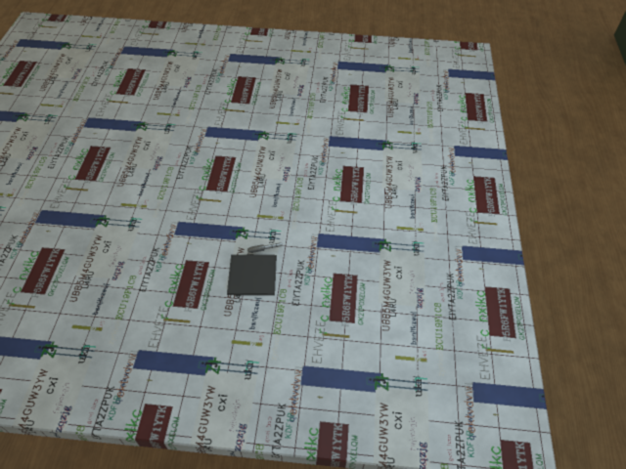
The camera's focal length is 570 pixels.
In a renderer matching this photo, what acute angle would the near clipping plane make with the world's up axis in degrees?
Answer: around 53 deg
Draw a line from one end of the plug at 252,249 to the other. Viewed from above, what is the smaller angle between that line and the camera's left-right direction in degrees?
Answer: around 13 deg
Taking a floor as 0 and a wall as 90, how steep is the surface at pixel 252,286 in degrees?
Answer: around 0 deg
